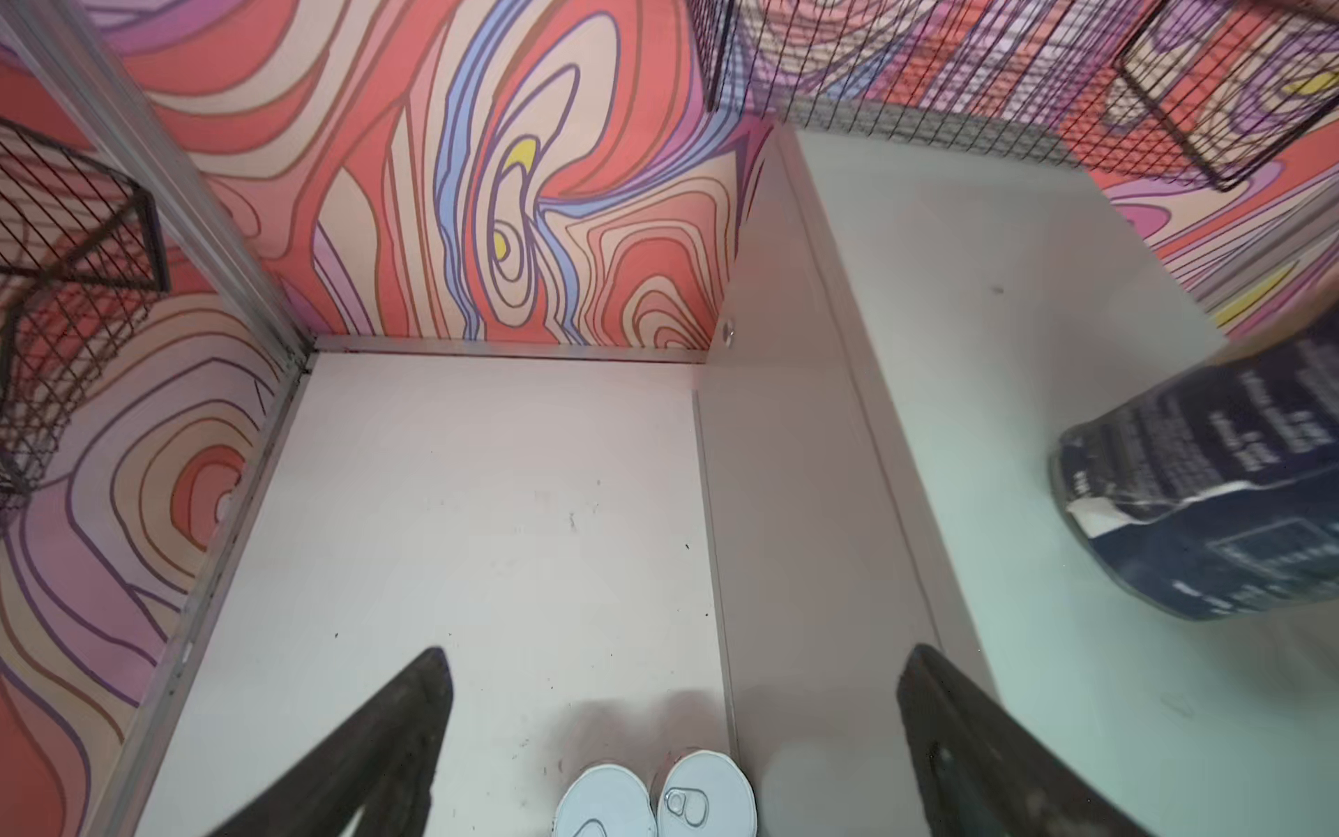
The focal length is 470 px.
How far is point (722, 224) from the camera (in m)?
0.529
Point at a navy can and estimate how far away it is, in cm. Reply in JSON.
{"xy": [1197, 480], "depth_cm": 13.8}
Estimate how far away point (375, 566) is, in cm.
45.7
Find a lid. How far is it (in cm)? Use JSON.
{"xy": [704, 806], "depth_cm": 35.0}
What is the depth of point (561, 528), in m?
0.503
